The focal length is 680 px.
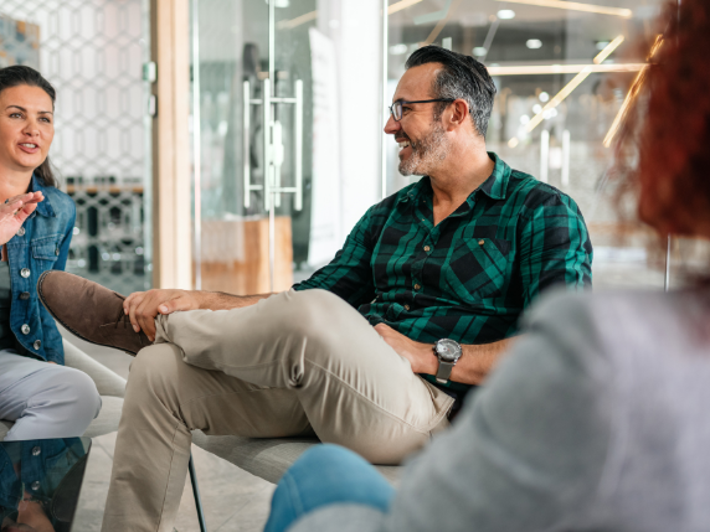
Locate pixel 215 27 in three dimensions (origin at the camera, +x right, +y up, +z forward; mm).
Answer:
(-746, 1272, 3589)

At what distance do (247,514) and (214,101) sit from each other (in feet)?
7.85

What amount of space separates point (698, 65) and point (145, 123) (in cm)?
336

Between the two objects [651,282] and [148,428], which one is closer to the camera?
[148,428]

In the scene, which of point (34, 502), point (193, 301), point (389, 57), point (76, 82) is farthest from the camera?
point (76, 82)

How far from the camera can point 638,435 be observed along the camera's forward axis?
40 centimetres

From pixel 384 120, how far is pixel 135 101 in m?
1.80

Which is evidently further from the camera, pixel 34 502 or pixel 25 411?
pixel 25 411

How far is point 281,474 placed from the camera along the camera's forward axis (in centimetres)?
124

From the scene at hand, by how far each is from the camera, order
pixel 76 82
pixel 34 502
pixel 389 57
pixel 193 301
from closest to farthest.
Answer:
pixel 34 502 → pixel 193 301 → pixel 389 57 → pixel 76 82

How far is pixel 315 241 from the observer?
3481 millimetres

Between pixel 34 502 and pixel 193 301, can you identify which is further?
pixel 193 301

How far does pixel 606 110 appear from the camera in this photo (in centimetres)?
315

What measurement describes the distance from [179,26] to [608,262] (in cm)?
234

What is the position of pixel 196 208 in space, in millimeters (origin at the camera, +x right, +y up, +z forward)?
(-858, 309, 3638)

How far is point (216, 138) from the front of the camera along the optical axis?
3.65m

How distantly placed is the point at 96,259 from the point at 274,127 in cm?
175

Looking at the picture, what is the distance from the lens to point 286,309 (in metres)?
1.14

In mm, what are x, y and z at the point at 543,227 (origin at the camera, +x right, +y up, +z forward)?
(393, 81, 1444)

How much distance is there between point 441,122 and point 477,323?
1.76ft

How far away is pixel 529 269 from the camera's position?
1.44 meters

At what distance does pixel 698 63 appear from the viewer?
1.48 feet

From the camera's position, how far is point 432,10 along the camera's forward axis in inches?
129
